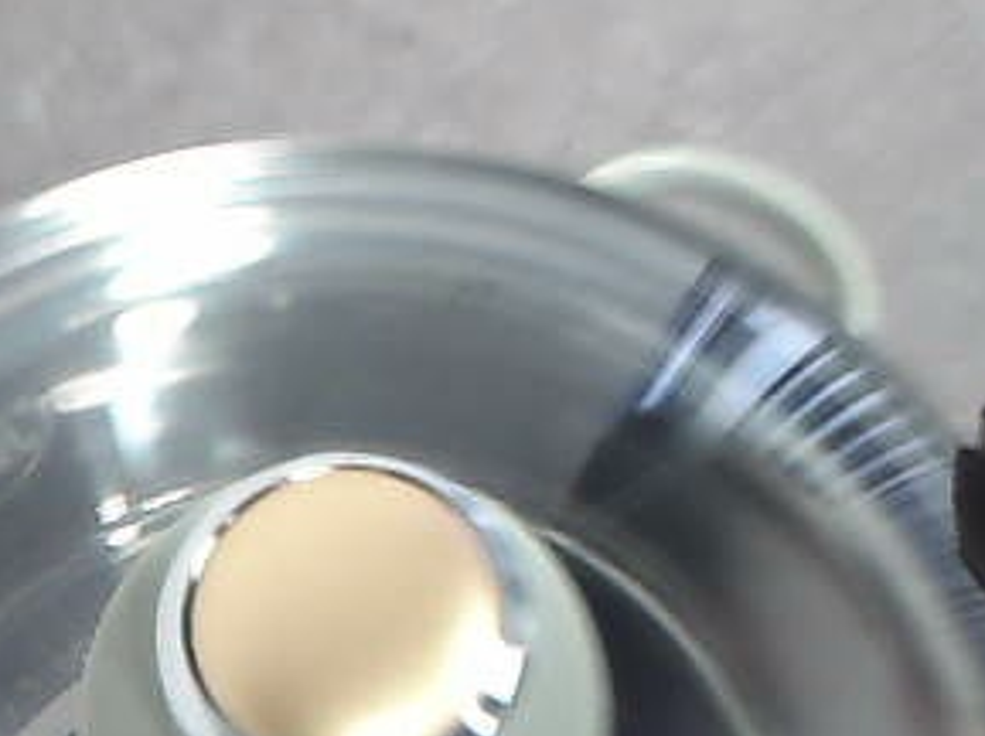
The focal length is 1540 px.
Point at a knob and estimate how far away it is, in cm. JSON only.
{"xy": [345, 700], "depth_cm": 18.8}
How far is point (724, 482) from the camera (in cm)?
30.9
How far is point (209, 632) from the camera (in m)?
0.193
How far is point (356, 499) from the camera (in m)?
0.205
